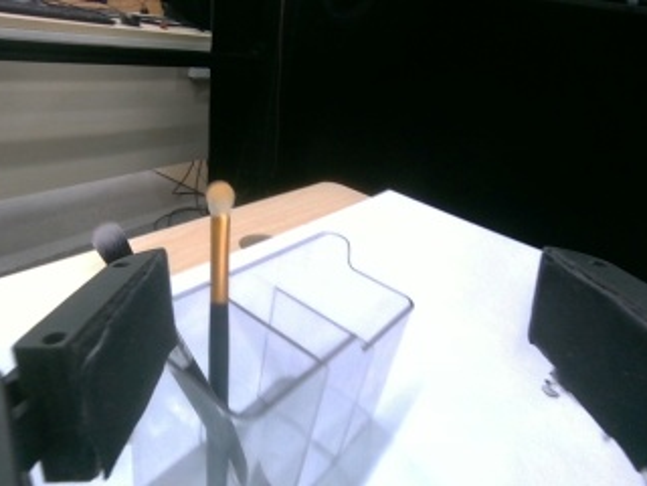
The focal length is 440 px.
| depth at the gold-handled brush at (219, 260) | 0.17 m |
| more distant: the organizer at (326, 325) or the spot at (104, 106) | the spot at (104, 106) |
| the spot at (375, 136) camera distance | 1.31 m |
| the spot at (241, 169) distance to camera | 1.48 m |
| the spot at (280, 128) observed depth | 1.48 m |
| the spot at (257, 333) observed depth | 0.17 m |
